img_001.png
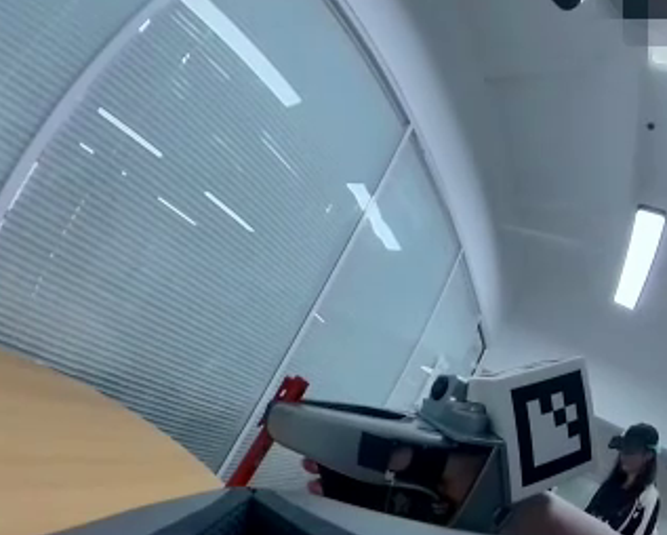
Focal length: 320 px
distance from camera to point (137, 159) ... 76.3 cm
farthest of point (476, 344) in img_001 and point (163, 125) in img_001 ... Point (476, 344) in img_001
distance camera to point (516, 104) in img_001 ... 241.1 cm
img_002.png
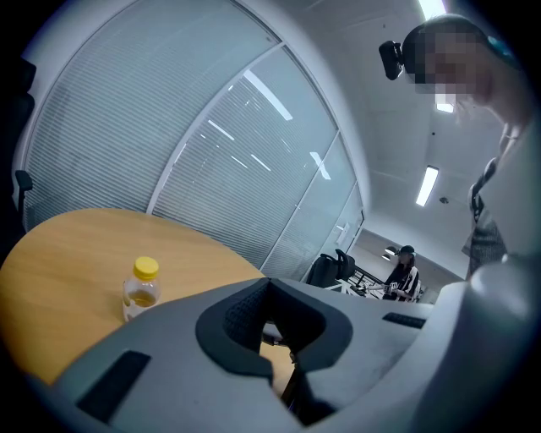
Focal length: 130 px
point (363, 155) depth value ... 191.5 cm
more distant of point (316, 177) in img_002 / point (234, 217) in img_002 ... Point (316, 177) in img_002
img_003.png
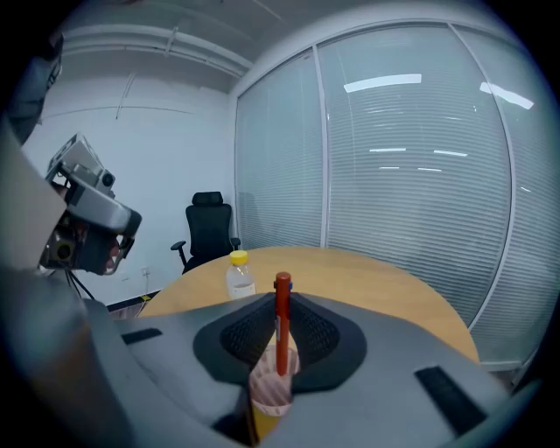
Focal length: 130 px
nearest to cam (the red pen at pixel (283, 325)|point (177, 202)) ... The red pen at pixel (283, 325)
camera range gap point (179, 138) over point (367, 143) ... 53.9 cm
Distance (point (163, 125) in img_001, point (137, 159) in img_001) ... 12.4 cm
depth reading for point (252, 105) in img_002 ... 71.5 cm
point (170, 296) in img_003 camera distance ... 32.6 cm
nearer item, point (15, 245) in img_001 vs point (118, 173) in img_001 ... Point (15, 245) in img_001
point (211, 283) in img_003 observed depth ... 43.1 cm
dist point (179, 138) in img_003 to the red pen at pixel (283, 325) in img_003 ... 187.4 cm
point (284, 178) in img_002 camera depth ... 110.4 cm
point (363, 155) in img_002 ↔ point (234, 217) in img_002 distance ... 248.3 cm
